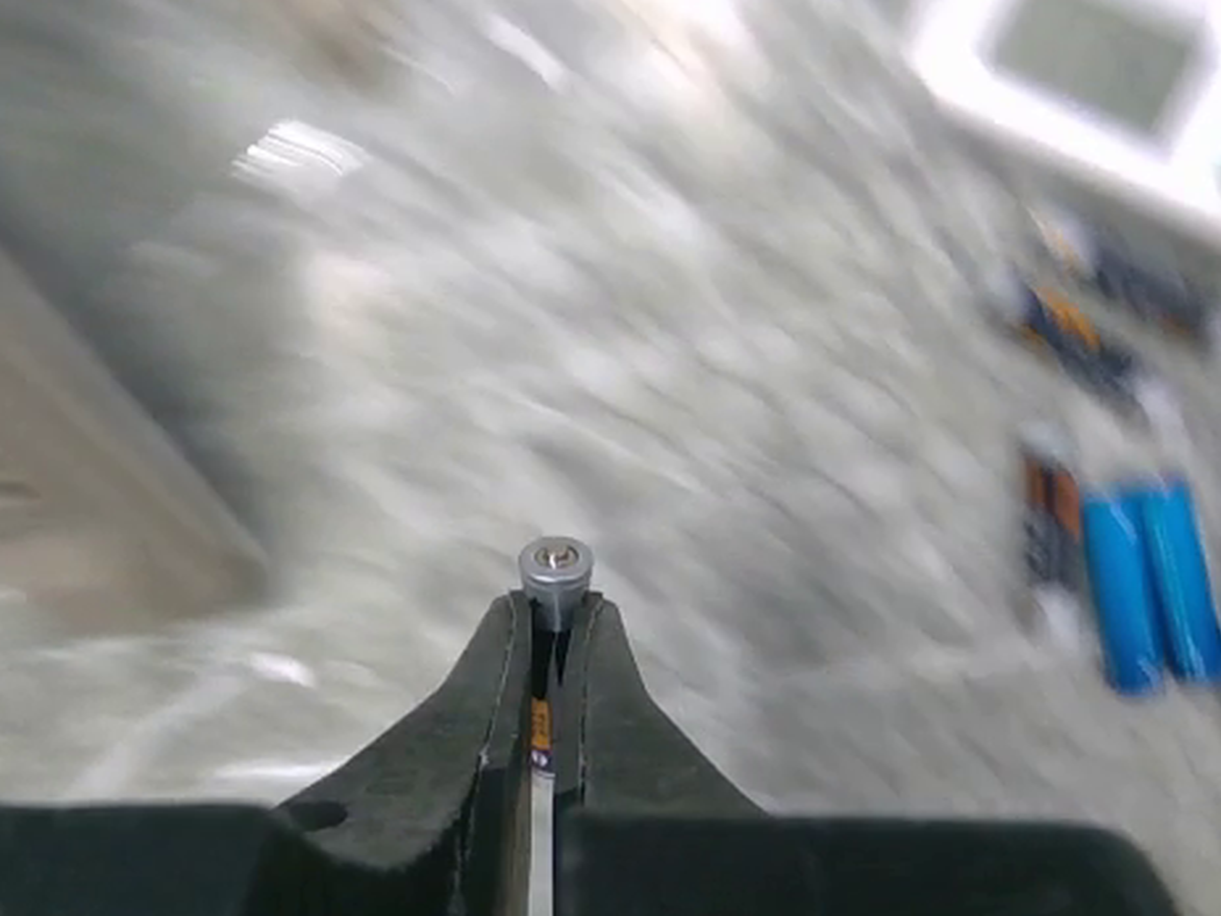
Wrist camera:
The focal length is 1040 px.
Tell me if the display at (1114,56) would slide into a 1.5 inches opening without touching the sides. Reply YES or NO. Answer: YES
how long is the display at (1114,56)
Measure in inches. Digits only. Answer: 1.2
